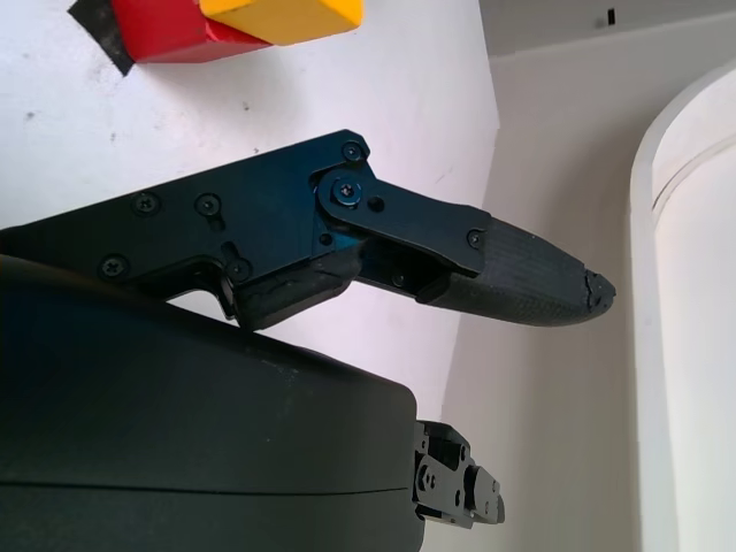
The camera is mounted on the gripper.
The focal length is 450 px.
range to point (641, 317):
66.8 cm
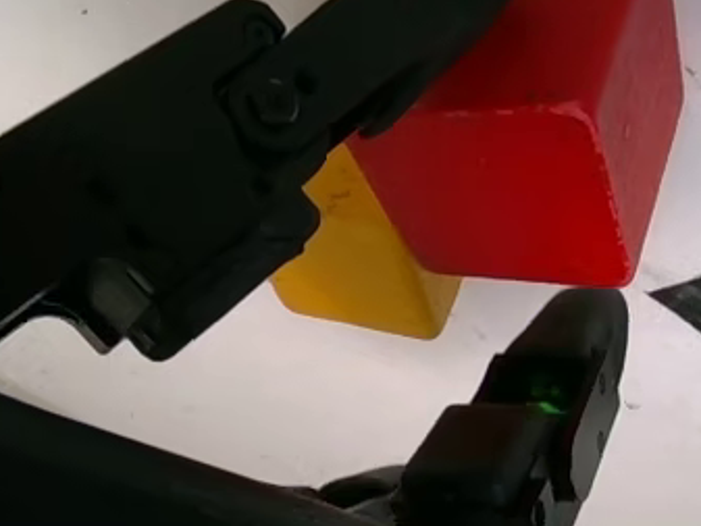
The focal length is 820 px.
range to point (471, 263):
16.4 cm
